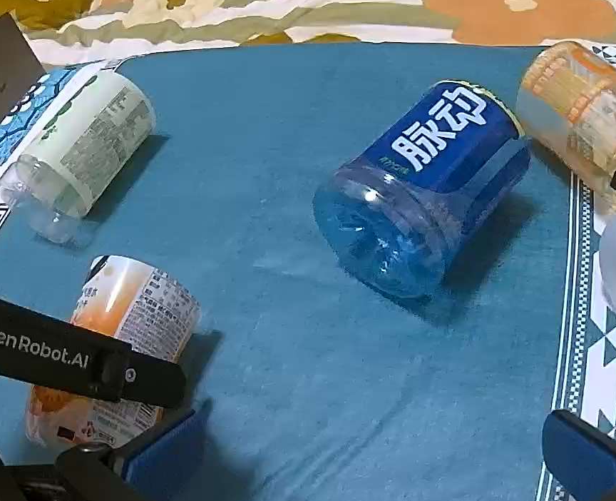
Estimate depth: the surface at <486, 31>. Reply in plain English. I'd estimate 66.9 centimetres.
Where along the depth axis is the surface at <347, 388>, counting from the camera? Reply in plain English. Roughly 22.3 centimetres.
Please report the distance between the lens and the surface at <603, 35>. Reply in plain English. The depth is 60.7 centimetres.
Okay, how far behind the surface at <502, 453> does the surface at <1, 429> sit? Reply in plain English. Roughly 7.1 centimetres.
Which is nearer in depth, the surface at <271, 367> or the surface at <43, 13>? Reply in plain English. the surface at <271, 367>
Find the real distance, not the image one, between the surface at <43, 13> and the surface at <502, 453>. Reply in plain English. Straight line: 138.0 centimetres.
